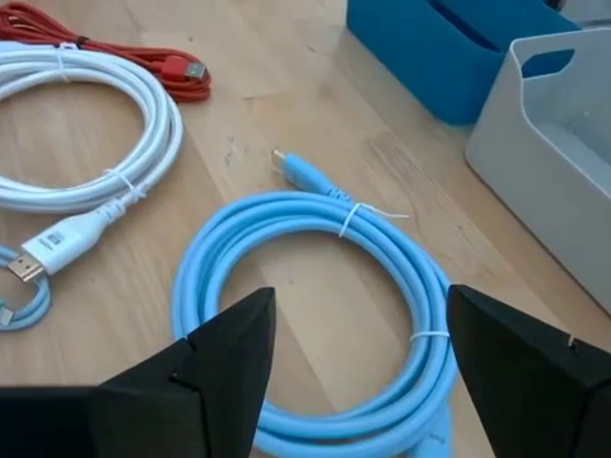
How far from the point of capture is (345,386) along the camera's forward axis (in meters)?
0.186

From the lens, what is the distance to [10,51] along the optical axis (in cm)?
25.8

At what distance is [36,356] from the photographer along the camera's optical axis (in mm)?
174

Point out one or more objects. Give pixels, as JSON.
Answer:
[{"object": "red cable", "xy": [89, 46]}, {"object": "white cable", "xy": [38, 134]}, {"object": "coiled light-blue cable", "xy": [317, 317]}]

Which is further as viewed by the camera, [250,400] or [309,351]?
[309,351]

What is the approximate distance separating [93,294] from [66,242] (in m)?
0.027

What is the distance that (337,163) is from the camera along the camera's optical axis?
0.276m

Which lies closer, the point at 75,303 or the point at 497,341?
the point at 497,341

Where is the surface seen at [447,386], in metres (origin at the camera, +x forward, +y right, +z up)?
(0.167, 0.059, -0.065)

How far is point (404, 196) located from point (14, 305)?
0.712 feet

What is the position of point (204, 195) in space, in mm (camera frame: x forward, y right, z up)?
(241, -58, 20)

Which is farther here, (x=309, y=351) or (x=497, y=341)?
(x=309, y=351)

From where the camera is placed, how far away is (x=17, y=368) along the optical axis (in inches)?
6.69

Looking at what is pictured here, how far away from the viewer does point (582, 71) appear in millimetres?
304

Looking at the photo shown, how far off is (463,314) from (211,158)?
0.202m

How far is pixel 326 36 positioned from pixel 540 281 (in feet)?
0.921

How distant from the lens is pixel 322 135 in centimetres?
29.1

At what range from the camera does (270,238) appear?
21.7 centimetres
